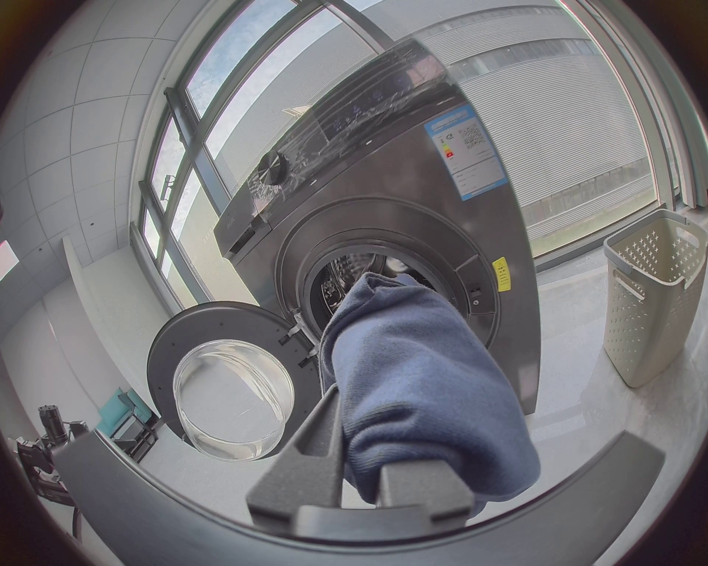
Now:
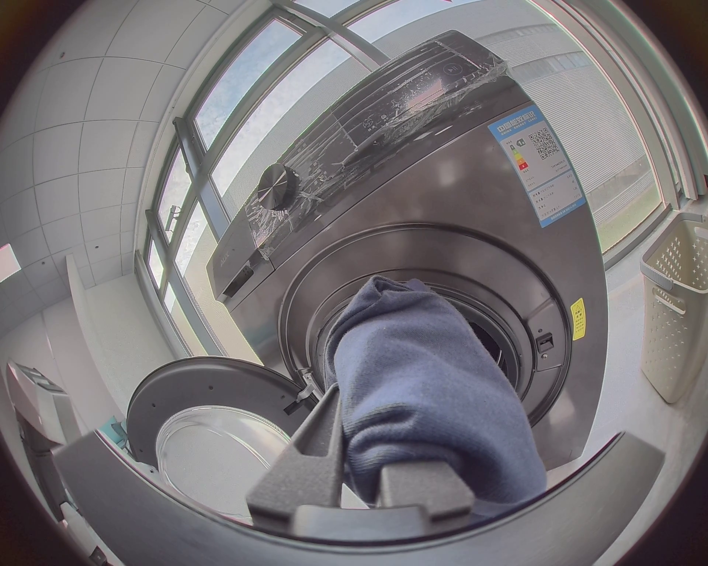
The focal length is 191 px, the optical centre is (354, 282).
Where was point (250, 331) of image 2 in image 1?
[251, 280]
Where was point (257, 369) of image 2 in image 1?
[258, 309]
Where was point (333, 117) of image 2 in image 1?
[313, 116]
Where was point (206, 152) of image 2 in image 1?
[200, 120]
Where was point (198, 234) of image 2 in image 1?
[191, 199]
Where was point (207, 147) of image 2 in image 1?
[200, 115]
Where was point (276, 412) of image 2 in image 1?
[272, 344]
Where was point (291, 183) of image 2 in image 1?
[283, 165]
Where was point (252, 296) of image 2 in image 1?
[253, 251]
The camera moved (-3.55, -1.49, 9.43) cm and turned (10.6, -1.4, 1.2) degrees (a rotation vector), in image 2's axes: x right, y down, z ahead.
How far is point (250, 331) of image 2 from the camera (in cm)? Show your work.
Same point in image 1: (251, 280)
Lens distortion: too large to triangulate
Depth ≈ 35.7 cm
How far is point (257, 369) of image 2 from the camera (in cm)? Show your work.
Same point in image 1: (258, 309)
Lens distortion: too large to triangulate
Depth ≈ 30.0 cm
